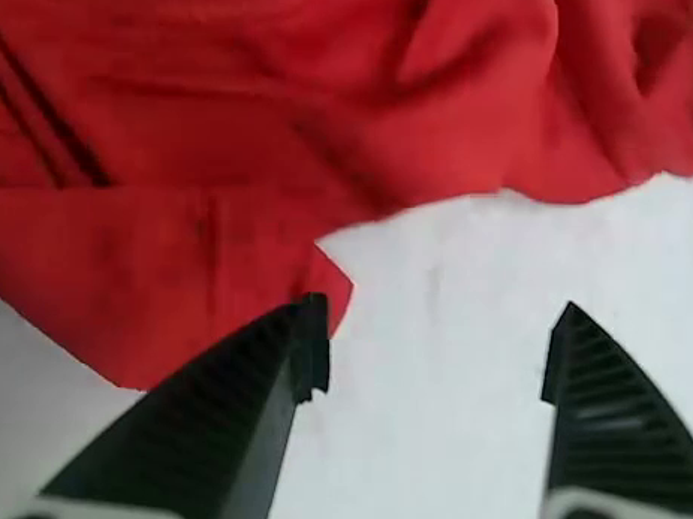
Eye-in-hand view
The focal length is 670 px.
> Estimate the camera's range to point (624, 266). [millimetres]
216 mm.
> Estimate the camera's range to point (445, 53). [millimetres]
183 mm.
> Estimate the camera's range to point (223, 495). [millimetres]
85 mm.
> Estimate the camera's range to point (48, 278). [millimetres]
166 mm.
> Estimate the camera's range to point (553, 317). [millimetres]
211 mm.
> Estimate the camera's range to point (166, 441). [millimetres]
93 mm.
